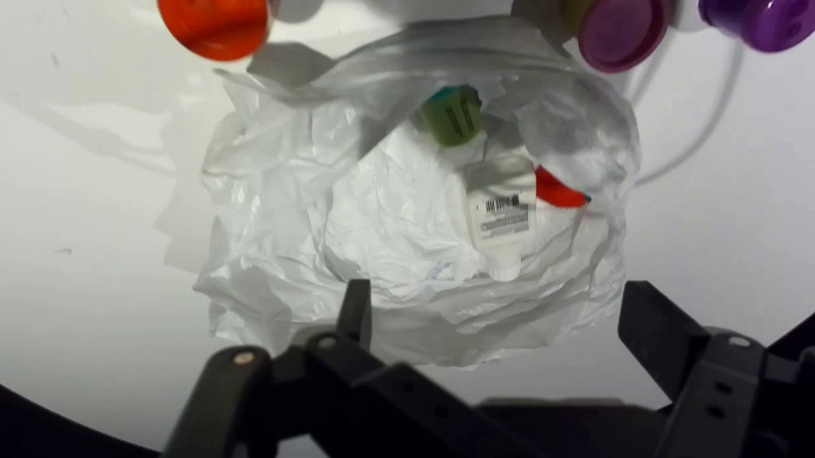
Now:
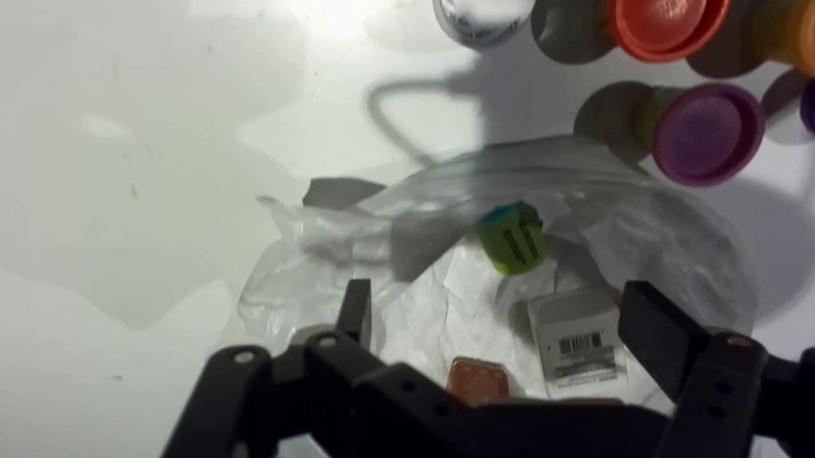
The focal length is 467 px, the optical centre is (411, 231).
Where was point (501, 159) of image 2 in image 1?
[448, 40]
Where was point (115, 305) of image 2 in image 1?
[52, 175]
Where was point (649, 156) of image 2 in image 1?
[573, 40]
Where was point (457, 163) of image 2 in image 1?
[407, 40]
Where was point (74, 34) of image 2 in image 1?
out of view
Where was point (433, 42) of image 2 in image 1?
out of view
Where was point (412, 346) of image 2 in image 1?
[356, 208]
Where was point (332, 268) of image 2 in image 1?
[292, 141]
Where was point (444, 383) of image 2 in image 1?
[385, 239]
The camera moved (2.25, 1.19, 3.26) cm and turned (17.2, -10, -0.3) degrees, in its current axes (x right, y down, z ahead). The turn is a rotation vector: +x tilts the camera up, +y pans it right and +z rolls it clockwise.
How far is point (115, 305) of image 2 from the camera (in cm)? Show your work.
Same point in image 1: (52, 175)
Lens distortion: small
Without the rotation = (52, 175) rotated by (-17.2, 10, 0.3) degrees = (165, 314)
Disparity in x = 165 - 115 = 50 px
Pixels from centre = 165 - 411 = -246 px
Depth = (focal length · move right - pixels from centre · move ahead) / disparity = (467 · 2.25 - (-246) · 3.26) / 50 = (1050.75 - (-801.96)) / 50 = 1852.71 / 50 = 37.1 cm
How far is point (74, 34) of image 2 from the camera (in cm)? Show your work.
Same point in image 1: out of view, so can't triangulate
Depth ≈ 28.7 cm
